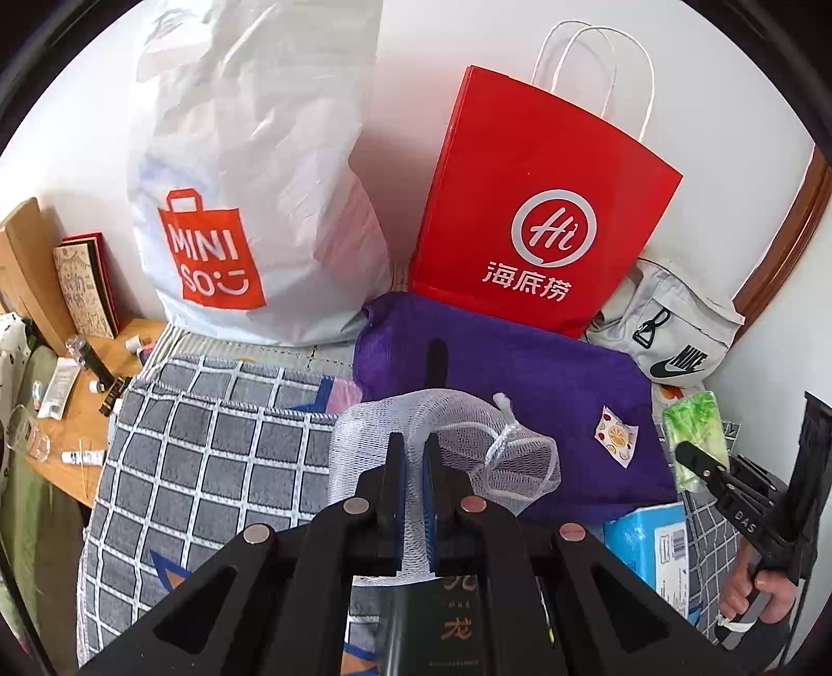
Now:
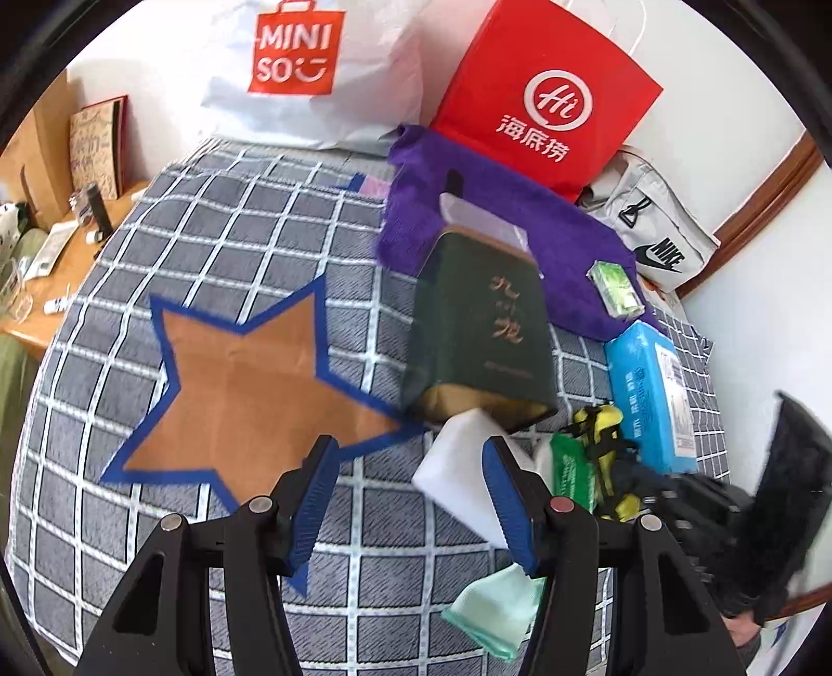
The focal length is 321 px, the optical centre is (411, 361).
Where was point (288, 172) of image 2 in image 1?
[249, 391]
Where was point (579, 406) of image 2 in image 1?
hidden
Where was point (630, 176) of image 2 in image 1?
[645, 289]
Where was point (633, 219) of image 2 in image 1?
[649, 337]
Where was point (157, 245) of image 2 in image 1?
[143, 490]
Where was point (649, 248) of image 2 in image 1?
[667, 363]
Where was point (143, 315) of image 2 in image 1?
[151, 571]
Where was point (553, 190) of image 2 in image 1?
[554, 331]
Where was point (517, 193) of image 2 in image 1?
[514, 349]
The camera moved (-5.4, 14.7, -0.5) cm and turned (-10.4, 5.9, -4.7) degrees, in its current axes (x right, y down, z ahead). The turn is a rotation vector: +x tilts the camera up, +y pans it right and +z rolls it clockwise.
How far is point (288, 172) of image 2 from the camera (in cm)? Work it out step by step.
Same point in image 1: (249, 391)
Lens distortion: too large to triangulate
Depth ≈ 25.2 cm
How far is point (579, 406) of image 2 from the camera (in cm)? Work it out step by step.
Same point in image 1: hidden, so can't triangulate
Depth ≈ 25.4 cm
